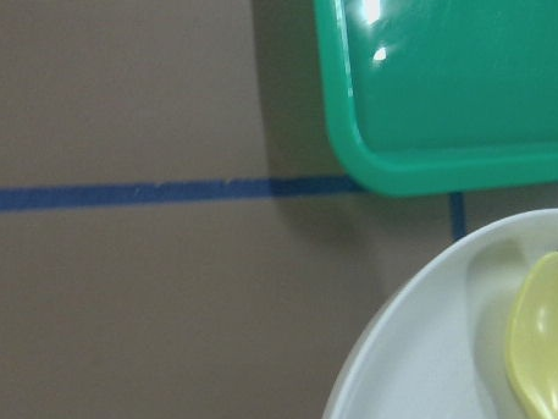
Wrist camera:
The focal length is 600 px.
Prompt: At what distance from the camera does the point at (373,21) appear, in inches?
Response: 12.5

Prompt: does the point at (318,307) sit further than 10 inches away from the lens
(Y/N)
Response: Y

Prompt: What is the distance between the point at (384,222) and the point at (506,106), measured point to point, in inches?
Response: 3.8

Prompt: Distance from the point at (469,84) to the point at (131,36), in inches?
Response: 7.1

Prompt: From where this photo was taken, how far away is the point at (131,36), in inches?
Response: 12.0

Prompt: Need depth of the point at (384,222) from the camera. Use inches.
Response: 12.8

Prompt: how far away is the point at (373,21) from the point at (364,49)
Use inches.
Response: 0.6

